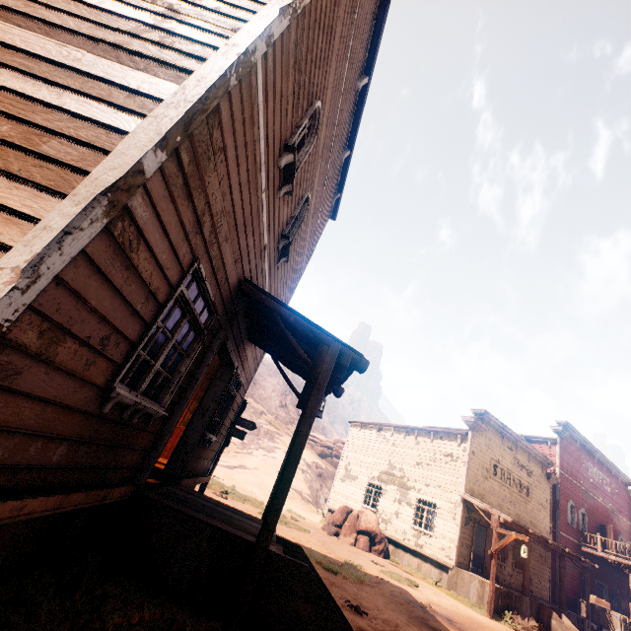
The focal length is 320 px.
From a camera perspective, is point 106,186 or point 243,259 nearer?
point 106,186

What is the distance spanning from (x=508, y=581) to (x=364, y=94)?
77.8ft

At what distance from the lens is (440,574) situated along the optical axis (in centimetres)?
1519

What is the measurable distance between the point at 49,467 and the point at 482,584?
18.0m

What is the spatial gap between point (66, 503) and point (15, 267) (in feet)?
6.86

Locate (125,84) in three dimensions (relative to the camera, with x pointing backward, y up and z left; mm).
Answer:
(-2387, 1749, 1436)

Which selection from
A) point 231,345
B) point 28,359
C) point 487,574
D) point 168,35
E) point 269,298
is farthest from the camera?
point 487,574

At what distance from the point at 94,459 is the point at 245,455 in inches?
1339

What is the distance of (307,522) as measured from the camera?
1791 centimetres

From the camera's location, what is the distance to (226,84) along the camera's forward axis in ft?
8.80

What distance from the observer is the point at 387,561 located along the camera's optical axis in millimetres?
15797

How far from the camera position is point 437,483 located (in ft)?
57.6

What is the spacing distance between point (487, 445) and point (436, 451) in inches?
115

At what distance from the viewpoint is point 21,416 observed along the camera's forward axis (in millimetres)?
1969

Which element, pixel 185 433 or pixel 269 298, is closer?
pixel 269 298

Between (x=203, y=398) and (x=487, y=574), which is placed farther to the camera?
(x=487, y=574)

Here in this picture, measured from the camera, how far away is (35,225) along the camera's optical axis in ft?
5.87

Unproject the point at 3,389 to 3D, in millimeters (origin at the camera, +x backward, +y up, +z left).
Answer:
(-1793, -423, 1773)

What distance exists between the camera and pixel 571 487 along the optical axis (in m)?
23.7

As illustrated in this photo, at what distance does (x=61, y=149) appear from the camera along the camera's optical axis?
6.70 ft

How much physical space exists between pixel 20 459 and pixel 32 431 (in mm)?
203

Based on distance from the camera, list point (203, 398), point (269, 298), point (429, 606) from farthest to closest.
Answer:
point (429, 606) → point (203, 398) → point (269, 298)

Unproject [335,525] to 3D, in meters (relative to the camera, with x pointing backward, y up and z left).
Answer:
(-17.00, -11.29, -1.09)
